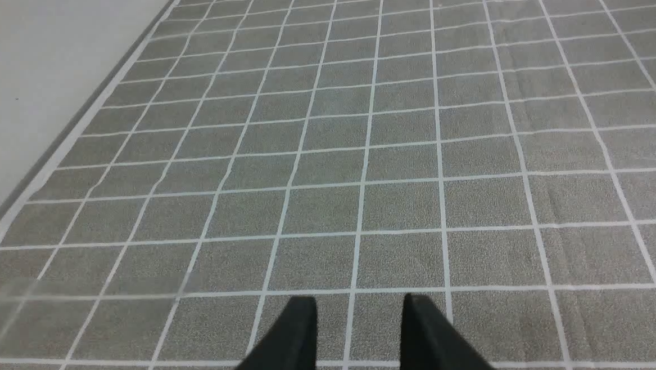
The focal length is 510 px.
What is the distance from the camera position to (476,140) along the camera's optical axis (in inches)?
13.54

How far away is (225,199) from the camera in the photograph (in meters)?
0.345

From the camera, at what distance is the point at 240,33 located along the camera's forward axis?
1.794ft

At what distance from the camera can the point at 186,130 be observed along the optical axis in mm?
420

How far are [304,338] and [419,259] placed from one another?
191 mm

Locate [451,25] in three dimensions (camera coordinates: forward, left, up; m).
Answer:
(0.477, -0.115, 0.148)

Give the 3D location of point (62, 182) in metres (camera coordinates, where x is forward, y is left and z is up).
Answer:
(0.394, 0.202, 0.002)

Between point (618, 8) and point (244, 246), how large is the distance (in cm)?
38.6

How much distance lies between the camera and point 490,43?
17.29 inches

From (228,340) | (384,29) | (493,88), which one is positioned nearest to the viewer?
(228,340)

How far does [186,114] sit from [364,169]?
7.17 inches

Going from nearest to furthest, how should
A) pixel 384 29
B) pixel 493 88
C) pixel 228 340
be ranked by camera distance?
pixel 228 340 → pixel 493 88 → pixel 384 29

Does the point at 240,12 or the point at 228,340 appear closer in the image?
the point at 228,340

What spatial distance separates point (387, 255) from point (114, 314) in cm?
15.7

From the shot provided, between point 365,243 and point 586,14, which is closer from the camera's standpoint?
point 365,243

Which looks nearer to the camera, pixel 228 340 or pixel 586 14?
pixel 228 340

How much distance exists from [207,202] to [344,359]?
155 millimetres

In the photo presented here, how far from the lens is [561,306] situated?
24.2 centimetres

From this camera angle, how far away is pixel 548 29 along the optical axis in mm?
438

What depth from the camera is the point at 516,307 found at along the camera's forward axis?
0.806ft

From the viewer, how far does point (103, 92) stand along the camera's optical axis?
502 millimetres

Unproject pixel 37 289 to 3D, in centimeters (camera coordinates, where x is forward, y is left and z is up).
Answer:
(31.2, 17.7, -6.3)

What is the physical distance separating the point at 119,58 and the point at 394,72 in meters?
0.312
